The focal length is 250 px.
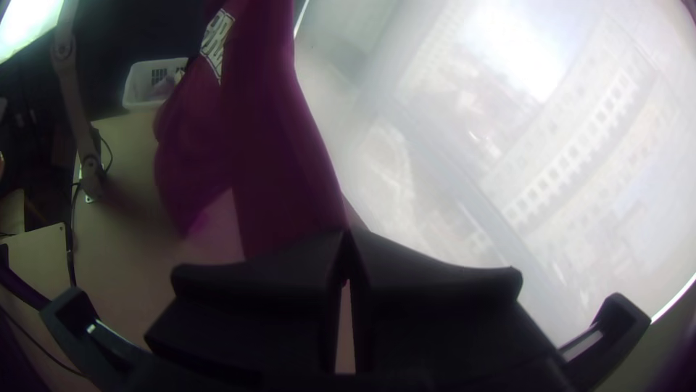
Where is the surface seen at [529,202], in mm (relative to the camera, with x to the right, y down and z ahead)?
(471, 95, 519)

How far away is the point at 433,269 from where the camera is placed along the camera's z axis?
0.05 metres

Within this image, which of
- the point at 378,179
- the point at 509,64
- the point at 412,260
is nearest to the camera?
the point at 412,260

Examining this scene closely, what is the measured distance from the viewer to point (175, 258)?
0.39 meters

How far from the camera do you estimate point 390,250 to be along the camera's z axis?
64 millimetres

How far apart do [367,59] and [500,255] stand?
776 mm

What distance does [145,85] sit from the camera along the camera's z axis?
808 mm

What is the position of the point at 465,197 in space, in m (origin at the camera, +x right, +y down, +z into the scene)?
(0.335, 0.090, 0.660)

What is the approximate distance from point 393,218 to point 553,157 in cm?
54.3

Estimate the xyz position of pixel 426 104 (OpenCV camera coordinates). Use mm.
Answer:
(233, -186, 705)

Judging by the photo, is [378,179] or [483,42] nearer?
[483,42]

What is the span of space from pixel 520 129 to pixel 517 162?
8.5 cm

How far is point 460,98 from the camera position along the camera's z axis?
624 mm

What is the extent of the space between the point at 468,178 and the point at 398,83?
369 mm

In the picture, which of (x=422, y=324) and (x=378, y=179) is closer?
(x=422, y=324)

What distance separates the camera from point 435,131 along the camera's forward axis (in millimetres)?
701

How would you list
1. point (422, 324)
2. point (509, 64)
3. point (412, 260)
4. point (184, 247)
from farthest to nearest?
point (509, 64) → point (184, 247) → point (412, 260) → point (422, 324)

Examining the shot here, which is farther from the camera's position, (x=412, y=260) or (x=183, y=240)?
(x=183, y=240)

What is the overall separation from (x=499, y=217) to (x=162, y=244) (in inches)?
32.54

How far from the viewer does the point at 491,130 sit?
0.58m

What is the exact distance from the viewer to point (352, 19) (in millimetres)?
845

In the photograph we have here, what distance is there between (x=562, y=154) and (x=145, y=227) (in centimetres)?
97.6

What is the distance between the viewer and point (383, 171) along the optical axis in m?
0.87
